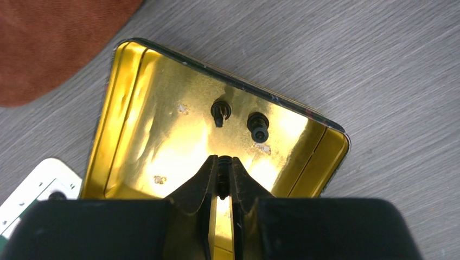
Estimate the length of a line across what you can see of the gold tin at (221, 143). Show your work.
Actual size ≈ 17.1 cm
Edges: (101, 116), (335, 170)
Size in pixels = √((335 - 101)² + (170 - 116)²) = 240 px
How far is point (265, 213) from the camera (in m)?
0.04
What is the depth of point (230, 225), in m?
0.24
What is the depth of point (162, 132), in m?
0.22
